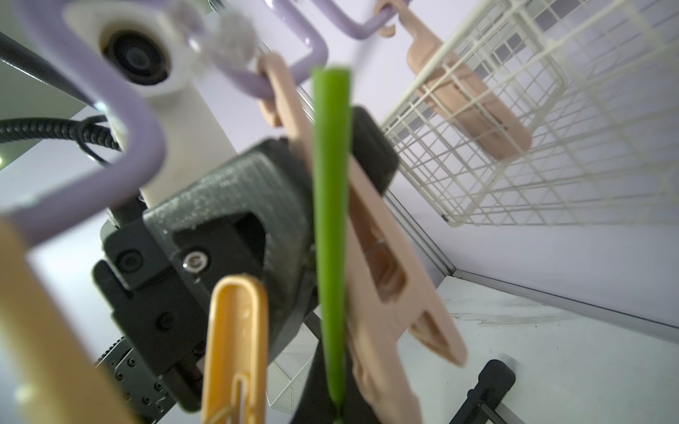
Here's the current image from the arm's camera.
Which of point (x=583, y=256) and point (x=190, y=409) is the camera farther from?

point (x=583, y=256)

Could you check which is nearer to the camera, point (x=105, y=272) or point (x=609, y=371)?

point (x=105, y=272)

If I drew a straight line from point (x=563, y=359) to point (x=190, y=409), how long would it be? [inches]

approximately 18.2 inches

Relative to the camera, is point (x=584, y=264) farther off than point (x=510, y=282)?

no

